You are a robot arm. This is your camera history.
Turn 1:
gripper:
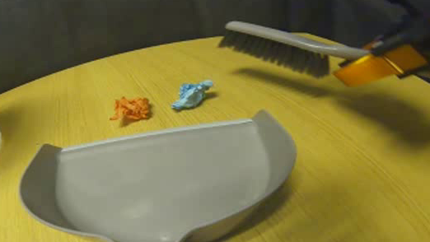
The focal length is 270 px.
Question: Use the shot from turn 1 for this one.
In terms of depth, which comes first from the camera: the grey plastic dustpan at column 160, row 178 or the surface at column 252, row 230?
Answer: The surface at column 252, row 230

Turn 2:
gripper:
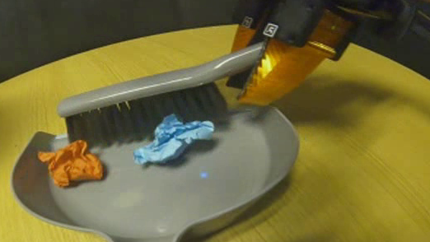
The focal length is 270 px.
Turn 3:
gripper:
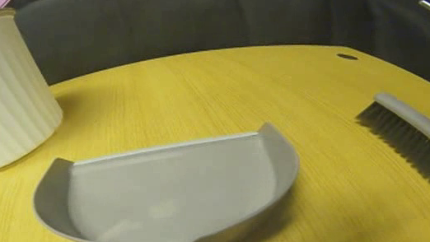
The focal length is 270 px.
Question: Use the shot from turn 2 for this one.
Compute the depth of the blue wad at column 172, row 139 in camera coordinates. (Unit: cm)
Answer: 20.6cm

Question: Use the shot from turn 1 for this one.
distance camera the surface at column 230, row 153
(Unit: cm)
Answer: 22.6cm

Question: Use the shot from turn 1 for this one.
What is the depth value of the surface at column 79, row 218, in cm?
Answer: 16.6cm

